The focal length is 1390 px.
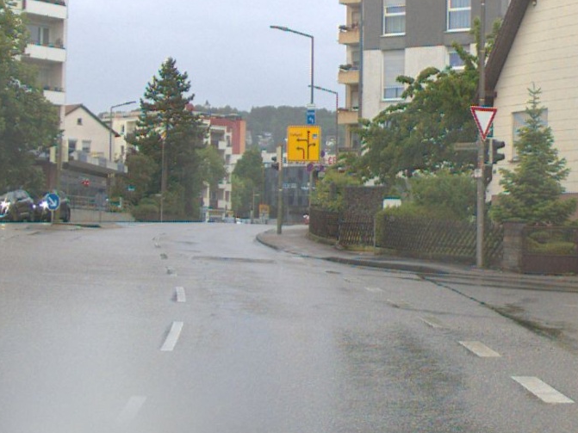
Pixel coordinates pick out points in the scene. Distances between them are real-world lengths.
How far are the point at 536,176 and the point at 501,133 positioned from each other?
689cm

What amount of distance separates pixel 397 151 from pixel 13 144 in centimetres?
4047

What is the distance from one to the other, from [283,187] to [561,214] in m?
31.8

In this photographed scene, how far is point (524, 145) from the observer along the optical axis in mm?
32156

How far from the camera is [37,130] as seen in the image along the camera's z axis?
7799 cm

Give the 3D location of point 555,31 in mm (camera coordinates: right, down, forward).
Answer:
(6991, -4636, 36107)

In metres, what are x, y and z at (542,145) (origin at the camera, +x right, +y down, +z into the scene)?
(5.89, -1.58, 32.01)

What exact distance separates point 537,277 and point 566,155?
800 cm

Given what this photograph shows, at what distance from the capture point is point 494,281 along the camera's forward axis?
26.8m

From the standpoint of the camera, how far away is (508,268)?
3096 cm

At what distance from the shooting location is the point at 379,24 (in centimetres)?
6484

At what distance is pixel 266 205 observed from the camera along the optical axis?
2481 inches

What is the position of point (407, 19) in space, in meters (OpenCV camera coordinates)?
(5.51, -8.69, 63.88)

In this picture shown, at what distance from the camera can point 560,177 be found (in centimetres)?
3207

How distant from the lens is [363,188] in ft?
173

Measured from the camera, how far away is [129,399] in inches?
417
